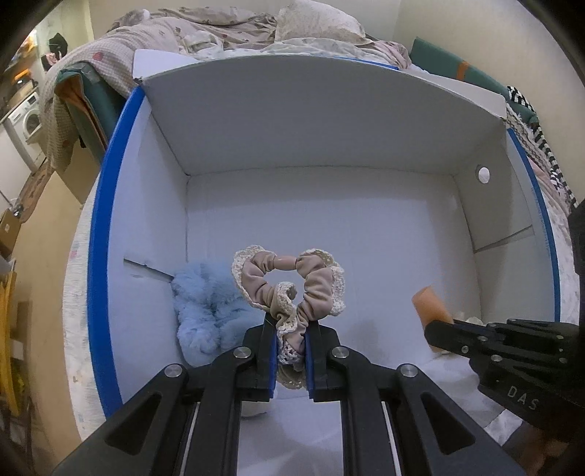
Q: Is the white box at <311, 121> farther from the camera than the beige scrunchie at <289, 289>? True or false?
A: true
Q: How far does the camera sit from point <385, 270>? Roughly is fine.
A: 20 centimetres or so.
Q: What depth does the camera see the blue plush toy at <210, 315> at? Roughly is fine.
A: Its depth is about 15 centimetres.
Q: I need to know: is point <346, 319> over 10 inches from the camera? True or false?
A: false
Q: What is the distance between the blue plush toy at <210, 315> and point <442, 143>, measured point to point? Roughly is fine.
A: ~27 centimetres
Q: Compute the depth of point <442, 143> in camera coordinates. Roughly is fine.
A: Roughly 18 centimetres from the viewpoint.
